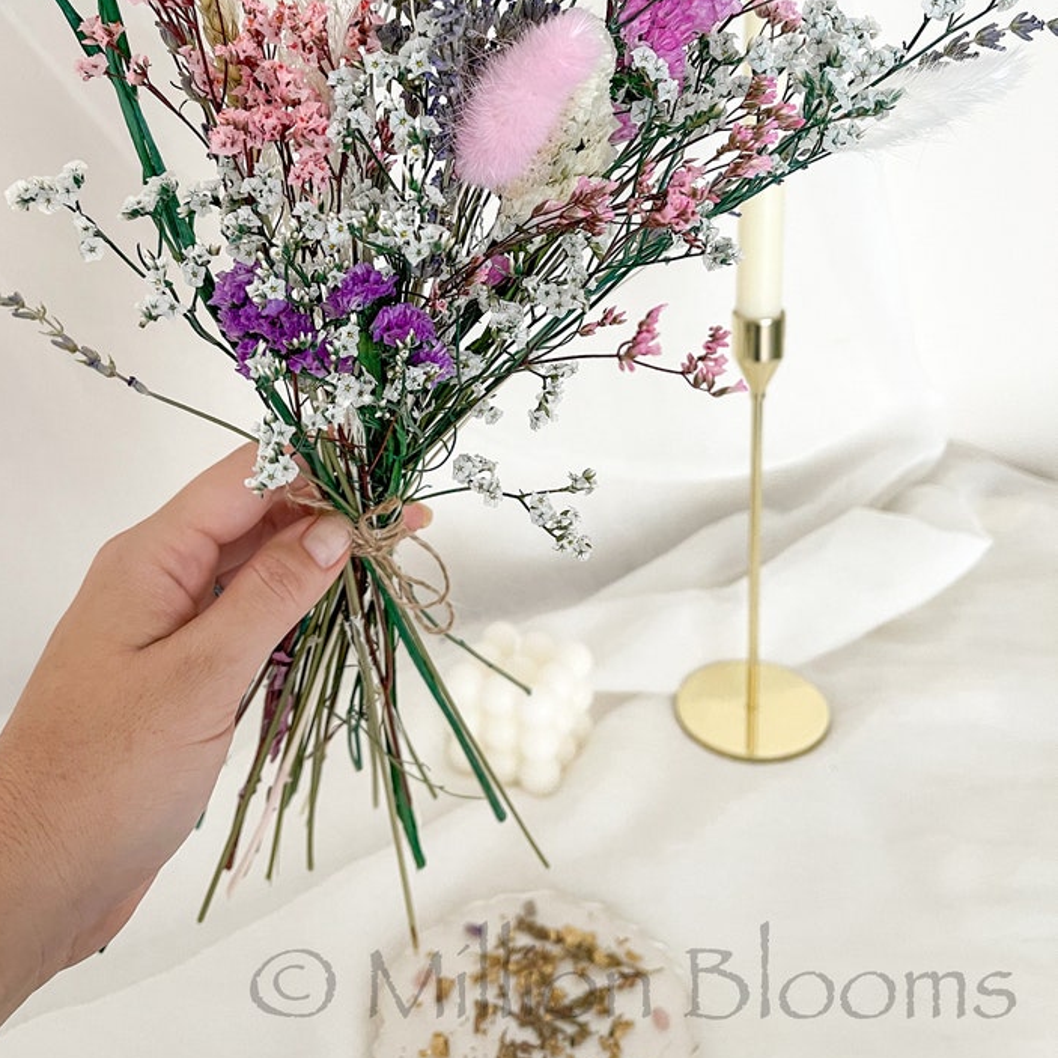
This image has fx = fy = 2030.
1. From this vantage point, how far off is the white bubble cube candle at 521,714 in inches? Answer in JSON.
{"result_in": 28.1}
2. So which is further, the surface at 842,488 or the gold candle holder? Answer in JSON.
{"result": "surface at 842,488"}
3. Tell me how far into the scene the surface at 641,12 sits, measured from the camera. In inches, please. Answer in JSON.
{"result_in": 19.5}
4. Need depth of the twine bow from the camera. In inches, please. Answer in JSON.
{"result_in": 22.6}
5. The surface at 968,392 is how far from the camera in inches? Answer in JSON.
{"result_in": 35.9}
6. Please determine how far apart the white bubble cube candle at 521,714 and the gold candle holder at 750,682 are. In inches, please. Answer in JSON.
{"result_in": 3.5}
7. What's the z-distance of the surface at 917,572 from the camera in inches? Answer in JSON.
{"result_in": 31.9}
